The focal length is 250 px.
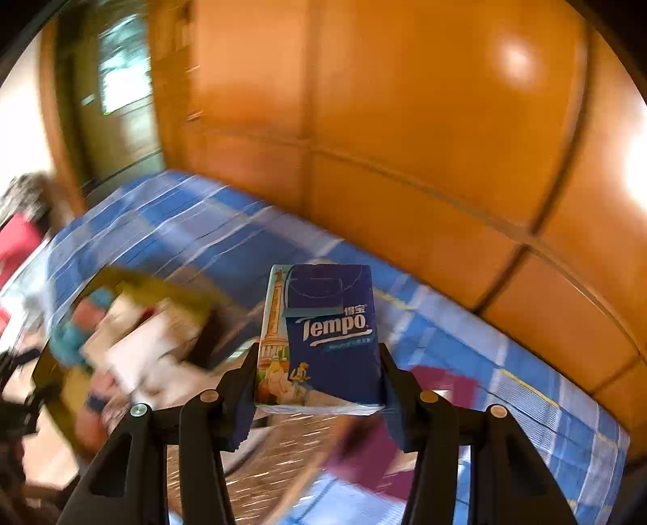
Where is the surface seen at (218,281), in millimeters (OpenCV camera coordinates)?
(-156, -1, 372)

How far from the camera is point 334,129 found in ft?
1.100

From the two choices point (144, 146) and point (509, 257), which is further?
point (144, 146)

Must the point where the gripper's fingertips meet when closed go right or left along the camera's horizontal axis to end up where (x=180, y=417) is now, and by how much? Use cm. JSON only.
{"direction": "left", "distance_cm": 4.4}

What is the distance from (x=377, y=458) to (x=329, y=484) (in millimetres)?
124

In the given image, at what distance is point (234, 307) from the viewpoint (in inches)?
13.40

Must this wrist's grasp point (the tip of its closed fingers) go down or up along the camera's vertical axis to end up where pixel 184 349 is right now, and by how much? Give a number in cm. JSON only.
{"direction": "down", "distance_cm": 4.1}

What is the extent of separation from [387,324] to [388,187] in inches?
8.01

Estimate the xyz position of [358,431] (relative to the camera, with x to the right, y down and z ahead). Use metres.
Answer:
(0.030, 0.110, 0.158)

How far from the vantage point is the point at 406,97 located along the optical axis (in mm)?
240

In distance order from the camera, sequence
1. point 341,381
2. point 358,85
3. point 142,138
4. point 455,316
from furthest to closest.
point 142,138 > point 455,316 > point 358,85 > point 341,381

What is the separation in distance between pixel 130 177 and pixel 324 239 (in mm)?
3293

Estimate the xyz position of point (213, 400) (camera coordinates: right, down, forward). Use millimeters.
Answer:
(-35, 40, 72)

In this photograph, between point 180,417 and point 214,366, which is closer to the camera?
point 180,417

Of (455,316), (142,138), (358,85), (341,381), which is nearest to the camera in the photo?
(341,381)

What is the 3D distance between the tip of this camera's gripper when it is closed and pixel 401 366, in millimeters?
207

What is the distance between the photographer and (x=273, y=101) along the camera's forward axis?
14.21 inches

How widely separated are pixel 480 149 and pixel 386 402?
0.306 meters

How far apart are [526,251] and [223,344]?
0.436 meters

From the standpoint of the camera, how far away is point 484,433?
0.055 m

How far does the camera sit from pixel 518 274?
0.917ft

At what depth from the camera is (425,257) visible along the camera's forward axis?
1.245 feet

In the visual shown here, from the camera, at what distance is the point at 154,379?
21.0 centimetres

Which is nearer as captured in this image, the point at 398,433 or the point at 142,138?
the point at 398,433

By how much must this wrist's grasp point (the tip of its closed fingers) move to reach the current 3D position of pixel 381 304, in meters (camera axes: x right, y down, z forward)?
(0.093, -0.004, 0.225)

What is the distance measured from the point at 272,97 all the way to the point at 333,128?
0.476ft

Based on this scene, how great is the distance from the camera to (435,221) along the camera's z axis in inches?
13.01
